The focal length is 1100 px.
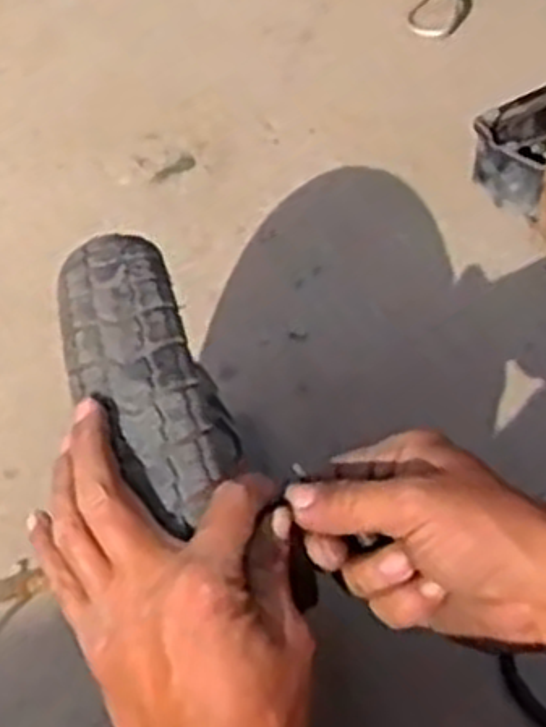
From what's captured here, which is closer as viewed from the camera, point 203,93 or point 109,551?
point 109,551

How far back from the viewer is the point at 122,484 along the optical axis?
492 millimetres

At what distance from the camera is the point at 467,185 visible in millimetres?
980

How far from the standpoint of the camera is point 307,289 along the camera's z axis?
957mm

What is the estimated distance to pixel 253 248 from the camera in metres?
0.970

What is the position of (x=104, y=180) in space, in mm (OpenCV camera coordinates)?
(-161, -174, 1034)

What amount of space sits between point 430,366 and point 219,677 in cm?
50.4

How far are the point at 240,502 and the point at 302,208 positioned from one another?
1.775 ft

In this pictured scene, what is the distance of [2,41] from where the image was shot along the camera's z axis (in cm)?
112.8

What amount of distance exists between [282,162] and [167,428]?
556 mm

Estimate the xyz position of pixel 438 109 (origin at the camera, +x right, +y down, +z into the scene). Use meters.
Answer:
(0.157, -0.240, 1.026)

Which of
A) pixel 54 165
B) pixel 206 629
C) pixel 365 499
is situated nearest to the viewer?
pixel 206 629

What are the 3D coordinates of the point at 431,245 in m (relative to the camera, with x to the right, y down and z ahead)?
(0.140, -0.105, 0.974)

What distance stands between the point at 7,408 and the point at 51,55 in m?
0.408

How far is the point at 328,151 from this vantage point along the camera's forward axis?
1.024 meters

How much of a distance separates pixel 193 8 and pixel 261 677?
2.775ft

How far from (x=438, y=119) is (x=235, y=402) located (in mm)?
331

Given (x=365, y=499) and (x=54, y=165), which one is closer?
(x=365, y=499)

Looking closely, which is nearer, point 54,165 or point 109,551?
point 109,551

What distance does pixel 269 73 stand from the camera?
42.33 inches

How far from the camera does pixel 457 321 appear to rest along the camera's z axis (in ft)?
3.090

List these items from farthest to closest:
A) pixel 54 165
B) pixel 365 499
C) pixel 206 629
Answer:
pixel 54 165 > pixel 365 499 > pixel 206 629

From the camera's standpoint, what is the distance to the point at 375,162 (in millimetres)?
1008
